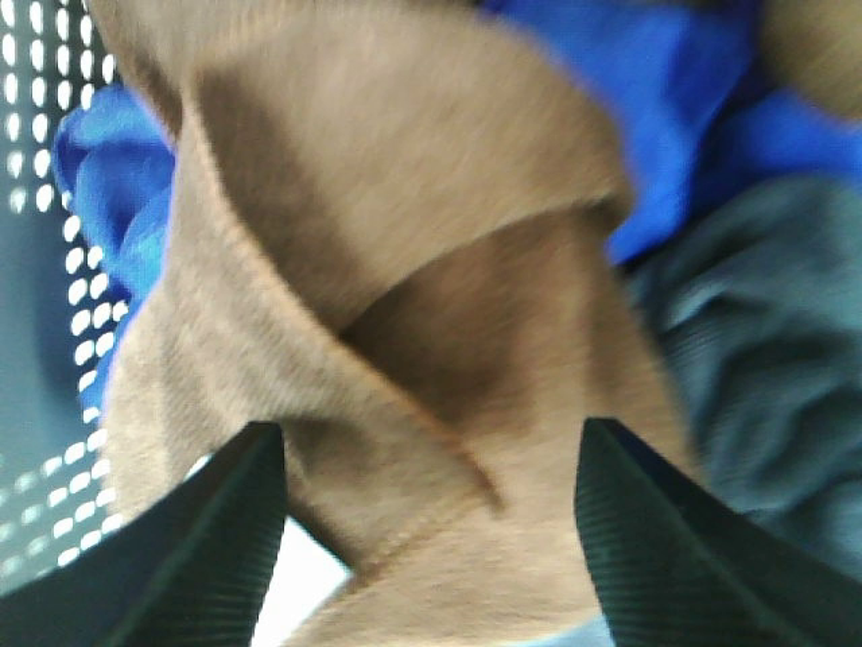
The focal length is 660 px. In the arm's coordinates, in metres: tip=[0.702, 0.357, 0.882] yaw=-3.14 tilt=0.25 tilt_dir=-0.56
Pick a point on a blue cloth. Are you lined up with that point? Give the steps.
Blue cloth: pixel (112, 154)
Where the gripper would land: (428, 468)
Offset right in the picture ≈ -0.111 m
Offset up in the picture ≈ 0.051 m
Picture right, in the arm's axes = (cos(yaw), sin(yaw)) = (cos(-3.14), sin(-3.14)) = (-1.000, -0.002)
Picture up, in the arm's axes = (-sin(yaw), cos(yaw)) = (0.002, -1.000)
Move = offset right × picture right + offset up × picture up = -0.111 × (-1.000, -0.002) + 0.051 × (0.002, -1.000) = (0.111, -0.051) m
Goal = tip + move = (0.702, 0.357) + (0.111, -0.051) = (0.813, 0.306) m
Distance to move = √(0.111² + (-0.051)²) = 0.122 m
Lined up (within 0.02 m)? 0.122 ≥ 0.02, so no
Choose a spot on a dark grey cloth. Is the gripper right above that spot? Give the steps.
Dark grey cloth: pixel (749, 302)
Where the gripper would land: (428, 468)
Offset right in the picture ≈ 0.070 m
Offset up in the picture ≈ 0.019 m
Picture right, in the arm's axes = (cos(yaw), sin(yaw)) = (cos(-3.14), sin(-3.14)) = (-1.000, -0.002)
Picture up, in the arm's axes = (-sin(yaw), cos(yaw)) = (0.002, -1.000)
Move = offset right × picture right + offset up × picture up = 0.070 × (-1.000, -0.002) + 0.019 × (0.002, -1.000) = (-0.070, -0.019) m
Goal = tip + move = (0.702, 0.357) + (-0.070, -0.019) = (0.632, 0.338) m
Distance to move = √((-0.070)² + (-0.019)²) = 0.073 m
Lined up (within 0.02 m)? 0.073 ≥ 0.02, so no
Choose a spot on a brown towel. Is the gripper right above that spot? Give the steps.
Brown towel: pixel (387, 283)
Where the gripper would land: (428, 468)
Offset right in the picture ≈ -0.011 m
Offset up in the picture ≈ 0.031 m
Picture right, in the arm's axes = (cos(yaw), sin(yaw)) = (cos(-3.14), sin(-3.14)) = (-1.000, -0.002)
Picture up, in the arm's axes = (-sin(yaw), cos(yaw)) = (0.002, -1.000)
Move = offset right × picture right + offset up × picture up = -0.011 × (-1.000, -0.002) + 0.031 × (0.002, -1.000) = (0.011, -0.031) m
Goal = tip + move = (0.702, 0.357) + (0.011, -0.031) = (0.713, 0.326) m
Distance to move = √(0.011² + (-0.031)²) = 0.033 m
Lined up (within 0.02 m)? 0.033 ≥ 0.02, so no
